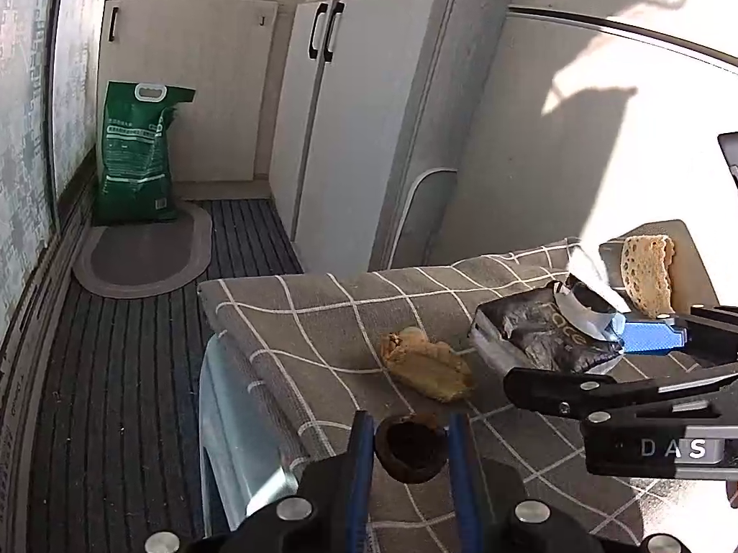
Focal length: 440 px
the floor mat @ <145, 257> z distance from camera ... 98.3cm
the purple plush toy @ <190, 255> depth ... not in frame
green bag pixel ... <138, 153>
